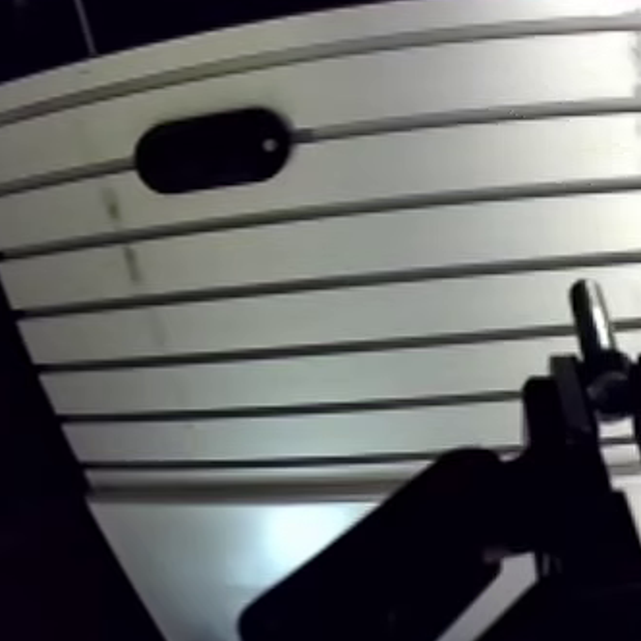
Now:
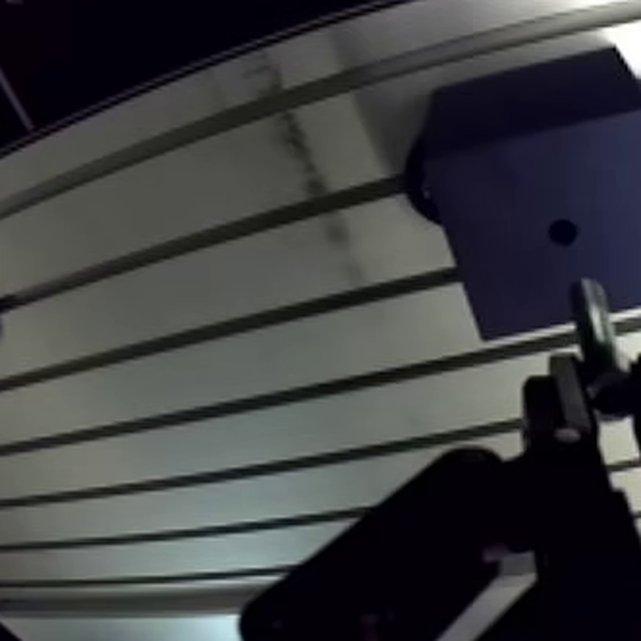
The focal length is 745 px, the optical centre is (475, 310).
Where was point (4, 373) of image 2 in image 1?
[269, 206]
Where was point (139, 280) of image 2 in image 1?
[465, 135]
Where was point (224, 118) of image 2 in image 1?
[586, 24]
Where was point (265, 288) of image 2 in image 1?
[571, 162]
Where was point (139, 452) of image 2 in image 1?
[376, 307]
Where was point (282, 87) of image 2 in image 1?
out of view
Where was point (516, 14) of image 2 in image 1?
out of view
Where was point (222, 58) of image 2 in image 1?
out of view
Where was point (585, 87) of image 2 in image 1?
out of view
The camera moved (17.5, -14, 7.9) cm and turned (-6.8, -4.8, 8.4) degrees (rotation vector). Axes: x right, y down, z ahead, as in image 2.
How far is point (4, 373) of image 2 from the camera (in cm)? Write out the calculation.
Same point in image 1: (269, 206)
Lens distortion: too large to triangulate
Depth: about 37.5 cm
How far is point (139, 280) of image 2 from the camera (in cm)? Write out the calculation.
Same point in image 1: (465, 135)
Lens distortion: too large to triangulate
Depth: about 33.7 cm
